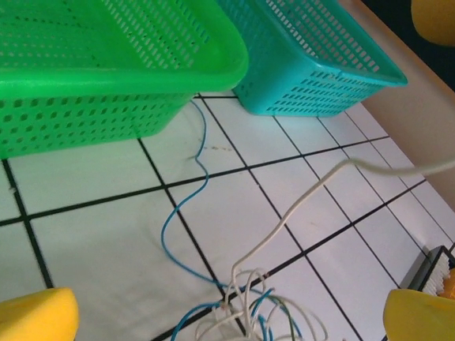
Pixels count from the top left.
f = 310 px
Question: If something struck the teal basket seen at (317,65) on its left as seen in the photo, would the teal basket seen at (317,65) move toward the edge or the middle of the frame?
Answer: the edge

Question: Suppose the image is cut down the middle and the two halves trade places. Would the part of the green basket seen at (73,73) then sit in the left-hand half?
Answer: no

